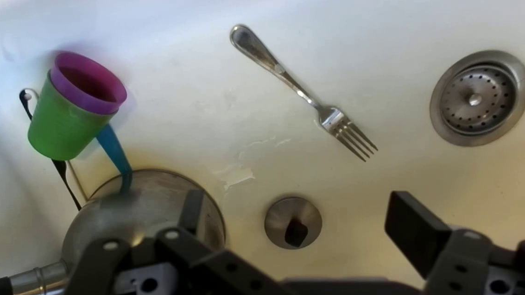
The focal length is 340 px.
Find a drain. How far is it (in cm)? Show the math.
Location: (478, 95)
Edge pixels: (477, 53), (477, 145)
Span in pixels = 145 - 53 = 92 px
Real span ≈ 10.8 cm
Distance = focal length * real span / span in pixels = 340 * 10.8 / 92 = 39.9 cm
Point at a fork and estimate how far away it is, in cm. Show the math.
Location: (338, 125)
Edge pixels: (232, 28), (368, 152)
Span in pixels = sqrt((368 - 232)^2 + (152 - 28)^2) = 184 px
Real span ≈ 21.9 cm
Distance = focal length * real span / span in pixels = 340 * 21.9 / 184 = 40.5 cm
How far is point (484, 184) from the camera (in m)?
0.425
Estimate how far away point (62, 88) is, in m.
0.329
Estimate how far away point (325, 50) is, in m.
0.381
